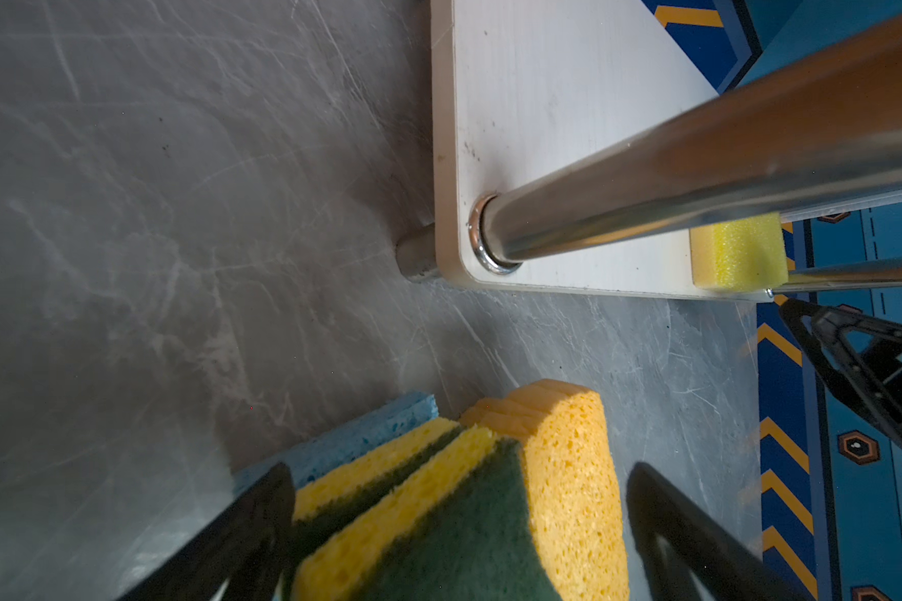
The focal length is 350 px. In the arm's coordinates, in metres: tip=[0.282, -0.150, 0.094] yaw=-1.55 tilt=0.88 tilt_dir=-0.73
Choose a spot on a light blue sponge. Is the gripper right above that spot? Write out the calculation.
Light blue sponge: at (357, 437)
Spot straight below the gripper: (430, 472)
Offset right in the picture: about -0.007 m
Offset up in the picture: about 0.003 m
Picture right, in the arm's axes = (cos(yaw), sin(yaw)) = (cos(-1.55), sin(-1.55)) = (0.021, -1.000)
Picture up, in the arm's axes = (-sin(yaw), cos(yaw)) = (1.000, 0.021)
Move = offset right * picture right + offset up * picture up = -0.007 * (0.021, -1.000) + 0.003 * (1.000, 0.021) = (0.003, 0.007) m
Goal = tip + move = (0.282, -0.150) + (0.003, 0.007) = (0.285, -0.143) m
Distance to move = sqrt(0.003^2 + 0.007^2) = 0.008 m
Lined up (within 0.02 m)? 0.008 < 0.02, so yes
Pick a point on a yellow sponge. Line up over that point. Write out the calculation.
Yellow sponge: at (736, 249)
Spot straight below the gripper: (430, 472)
Offset right in the picture: about 0.269 m
Offset up in the picture: about 0.099 m
Picture right, in the arm's axes = (cos(yaw), sin(yaw)) = (cos(-1.55), sin(-1.55)) = (0.021, -1.000)
Picture up, in the arm's axes = (-sin(yaw), cos(yaw)) = (1.000, 0.021)
Move = offset right * picture right + offset up * picture up = 0.269 * (0.021, -1.000) + 0.099 * (1.000, 0.021) = (0.105, -0.267) m
Goal = tip + move = (0.282, -0.150) + (0.105, -0.267) = (0.387, -0.417) m
Distance to move = sqrt(0.105^2 + (-0.267)^2) = 0.287 m
Already lined up (within 0.02 m)? 0.287 >= 0.02, so no
